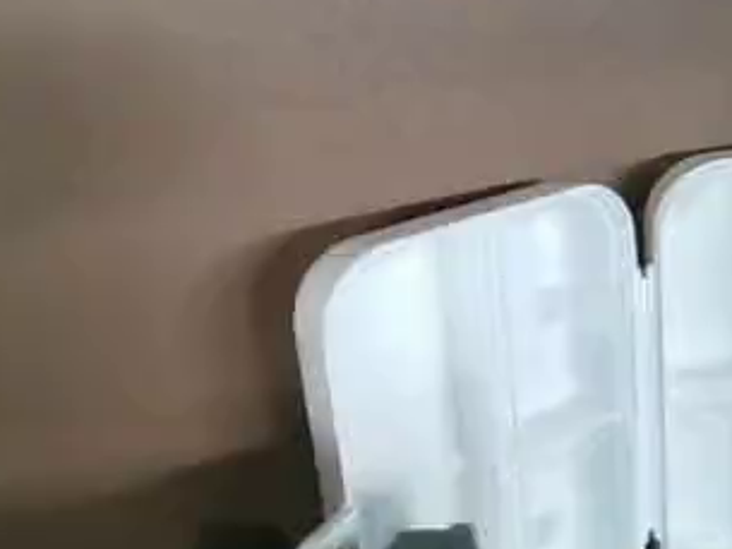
- How far into the scene is the surface at x=462, y=152, counting from the camera?
- 188 mm
- Which has the larger distance to the camera, the surface at x=363, y=276 or the surface at x=697, y=375?
- the surface at x=697, y=375
- Work out how far the surface at x=13, y=526 is from the camera's viewpoint.
- 182 mm
- Range to the surface at x=157, y=389?
- 184 mm
- Estimate how far from the lens the surface at x=442, y=276 is.
- 176 mm
- Say the depth of the surface at x=104, y=296.
- 176 mm
